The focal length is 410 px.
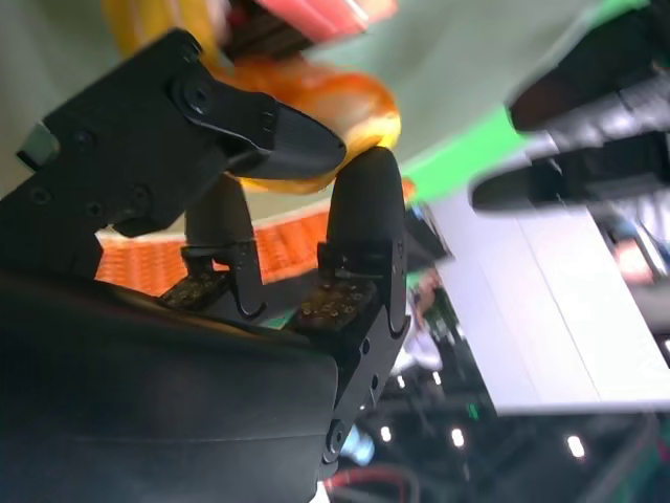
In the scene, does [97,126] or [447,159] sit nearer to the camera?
[97,126]

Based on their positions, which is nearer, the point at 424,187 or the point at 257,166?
the point at 257,166

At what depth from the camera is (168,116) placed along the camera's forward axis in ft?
0.23

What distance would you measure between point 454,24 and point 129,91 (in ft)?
0.67

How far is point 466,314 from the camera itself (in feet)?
9.53

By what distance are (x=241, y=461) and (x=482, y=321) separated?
2.98m

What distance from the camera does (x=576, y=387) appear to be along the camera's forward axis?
8.217 ft

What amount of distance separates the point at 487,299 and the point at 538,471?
240.6 cm

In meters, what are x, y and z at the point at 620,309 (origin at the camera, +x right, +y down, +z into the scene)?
(1.568, 0.331, 2.255)

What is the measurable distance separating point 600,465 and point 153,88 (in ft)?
16.25

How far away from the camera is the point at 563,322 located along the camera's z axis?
2.47 meters

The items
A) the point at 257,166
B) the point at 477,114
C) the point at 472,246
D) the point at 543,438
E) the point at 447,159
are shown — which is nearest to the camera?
the point at 257,166

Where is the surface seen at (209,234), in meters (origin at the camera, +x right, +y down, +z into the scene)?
(-0.044, -0.006, 0.137)

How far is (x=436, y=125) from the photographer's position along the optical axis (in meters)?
0.24

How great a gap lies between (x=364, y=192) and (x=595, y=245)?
2597 millimetres

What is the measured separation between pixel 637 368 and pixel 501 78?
2676mm

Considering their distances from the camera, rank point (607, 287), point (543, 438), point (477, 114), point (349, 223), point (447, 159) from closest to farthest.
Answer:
1. point (349, 223)
2. point (477, 114)
3. point (447, 159)
4. point (607, 287)
5. point (543, 438)

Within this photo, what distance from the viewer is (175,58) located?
0.07 metres

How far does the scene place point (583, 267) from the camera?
2344 millimetres

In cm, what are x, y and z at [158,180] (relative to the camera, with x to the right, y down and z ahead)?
(-3.1, -1.2, 7.0)

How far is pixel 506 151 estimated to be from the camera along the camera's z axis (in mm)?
671

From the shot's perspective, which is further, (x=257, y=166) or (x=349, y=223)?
(x=349, y=223)

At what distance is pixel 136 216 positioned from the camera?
0.224ft
